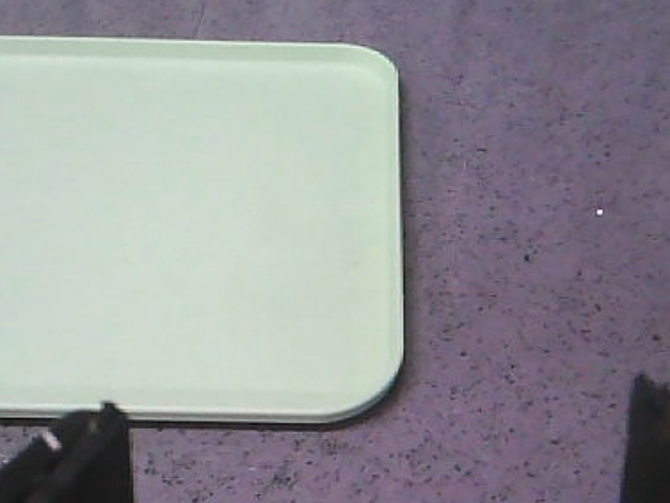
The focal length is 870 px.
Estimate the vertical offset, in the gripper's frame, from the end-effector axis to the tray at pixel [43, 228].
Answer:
7.6cm down
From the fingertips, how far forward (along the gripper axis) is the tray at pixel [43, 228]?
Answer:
29.2cm
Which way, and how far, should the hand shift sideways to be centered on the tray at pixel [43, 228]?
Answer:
15.3cm to the left
